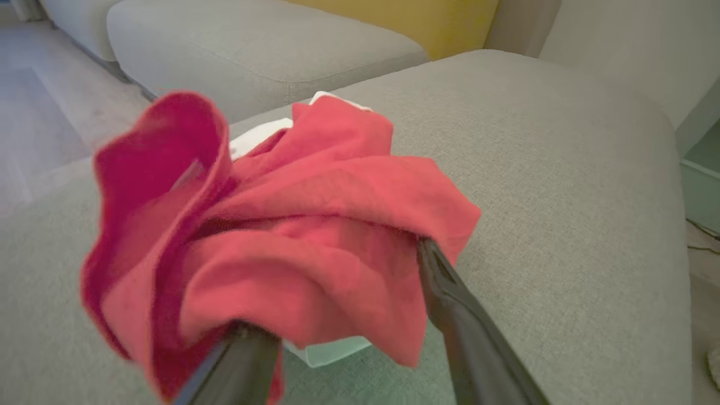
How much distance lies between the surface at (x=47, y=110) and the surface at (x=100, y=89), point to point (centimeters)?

About 22.1 centimeters

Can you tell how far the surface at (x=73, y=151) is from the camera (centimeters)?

About 88.9 centimeters

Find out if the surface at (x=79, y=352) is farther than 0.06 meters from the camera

Yes

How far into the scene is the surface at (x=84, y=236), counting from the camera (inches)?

About 8.1 inches

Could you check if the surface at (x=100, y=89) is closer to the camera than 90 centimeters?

No

